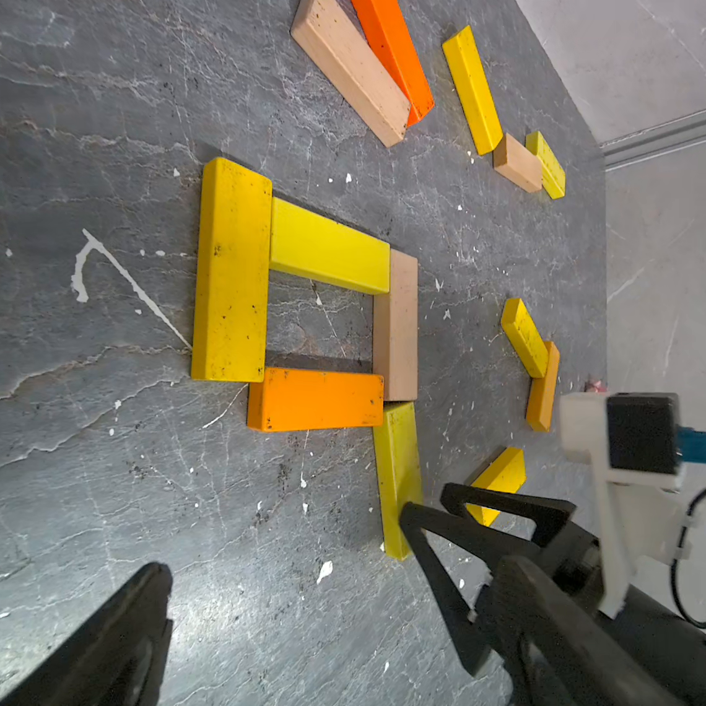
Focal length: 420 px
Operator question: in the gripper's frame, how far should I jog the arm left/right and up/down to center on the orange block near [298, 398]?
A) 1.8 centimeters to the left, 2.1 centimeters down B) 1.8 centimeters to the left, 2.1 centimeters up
A)

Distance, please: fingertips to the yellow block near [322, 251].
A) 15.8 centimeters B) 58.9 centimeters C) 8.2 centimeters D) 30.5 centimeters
A)

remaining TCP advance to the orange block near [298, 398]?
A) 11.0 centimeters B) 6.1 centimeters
A)

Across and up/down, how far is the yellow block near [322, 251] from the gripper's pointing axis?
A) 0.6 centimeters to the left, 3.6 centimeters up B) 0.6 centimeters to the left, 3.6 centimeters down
A)

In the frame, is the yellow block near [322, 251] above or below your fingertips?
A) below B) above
B)

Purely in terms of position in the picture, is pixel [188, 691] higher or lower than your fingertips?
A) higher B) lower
B)

